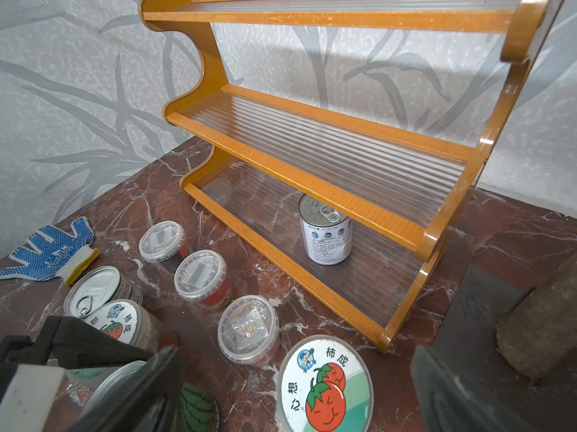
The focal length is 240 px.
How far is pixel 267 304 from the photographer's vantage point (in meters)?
0.290

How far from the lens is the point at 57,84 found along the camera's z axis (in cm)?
55.4

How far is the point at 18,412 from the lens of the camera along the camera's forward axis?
11.8 cm

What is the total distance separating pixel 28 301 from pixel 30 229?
253 millimetres

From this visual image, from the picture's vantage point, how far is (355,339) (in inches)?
12.09

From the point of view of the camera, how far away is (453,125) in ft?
1.431

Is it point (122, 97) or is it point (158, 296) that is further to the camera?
point (122, 97)

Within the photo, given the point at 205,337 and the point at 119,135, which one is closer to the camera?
the point at 205,337

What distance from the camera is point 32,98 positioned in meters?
0.537

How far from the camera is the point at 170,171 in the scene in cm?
64.2

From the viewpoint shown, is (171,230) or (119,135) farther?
(119,135)

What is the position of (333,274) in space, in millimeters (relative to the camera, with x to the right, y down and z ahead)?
(69, 83, 368)

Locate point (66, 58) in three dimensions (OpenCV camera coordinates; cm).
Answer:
(-48.6, -32.2, 55.2)

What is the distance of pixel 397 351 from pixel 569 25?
1.411 ft

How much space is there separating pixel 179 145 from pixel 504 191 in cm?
78.7

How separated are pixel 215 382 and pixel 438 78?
555mm

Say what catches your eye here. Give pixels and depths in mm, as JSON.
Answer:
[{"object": "tomato-lidded jar", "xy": [327, 386], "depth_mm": 209}]

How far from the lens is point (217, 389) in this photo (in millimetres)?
302
